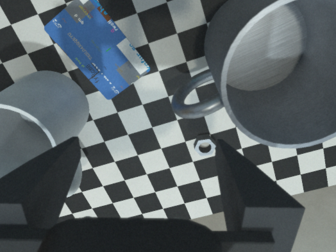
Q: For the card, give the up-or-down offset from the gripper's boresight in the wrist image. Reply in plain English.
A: The card is 4.5 centimetres up.
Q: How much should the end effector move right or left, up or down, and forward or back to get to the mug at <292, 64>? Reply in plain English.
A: Move the gripper 12.4 centimetres right, 2.9 centimetres up and 8.6 centimetres forward.
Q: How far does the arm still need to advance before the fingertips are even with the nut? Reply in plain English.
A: Looks like 8.4 centimetres.
